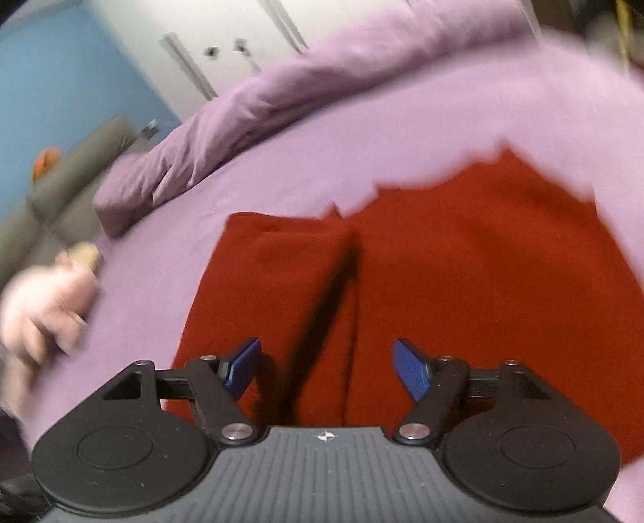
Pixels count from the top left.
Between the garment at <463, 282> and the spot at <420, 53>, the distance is 61 centimetres.
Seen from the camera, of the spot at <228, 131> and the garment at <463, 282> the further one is the spot at <228, 131>.
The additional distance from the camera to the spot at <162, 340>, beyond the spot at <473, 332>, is 22 centimetres.
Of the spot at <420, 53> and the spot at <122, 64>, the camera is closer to the spot at <420, 53>.
